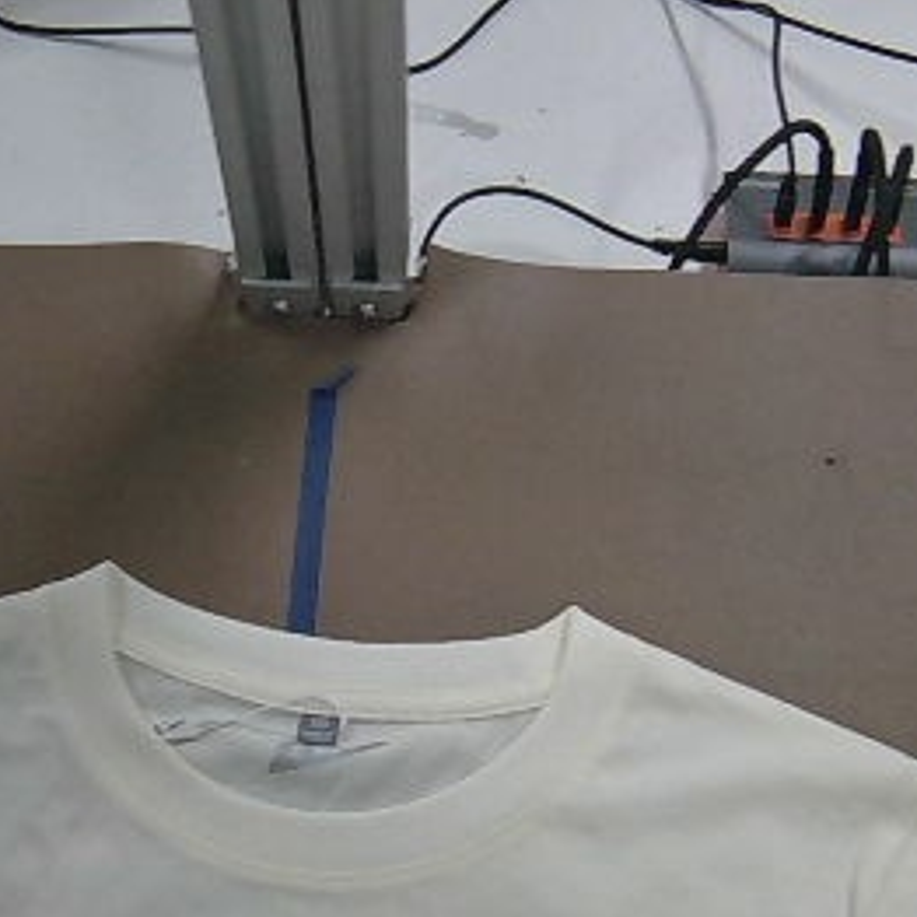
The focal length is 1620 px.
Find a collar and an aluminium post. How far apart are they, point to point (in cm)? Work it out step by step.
Collar: pixel (334, 754), depth ≈ 50.6 cm
Aluminium post: pixel (299, 22), depth ≈ 46.8 cm
Offset in the image plane ≈ 21.5 cm
Depth offset = 50.6 − 46.8 = 3.8 cm
Straight-line distance = √(offset in the image plane² + depth offset²) = √(21.5² + 3.8²) = 21.8 cm
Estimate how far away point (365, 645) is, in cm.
52.1
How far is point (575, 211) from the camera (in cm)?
71.9
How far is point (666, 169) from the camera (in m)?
0.729
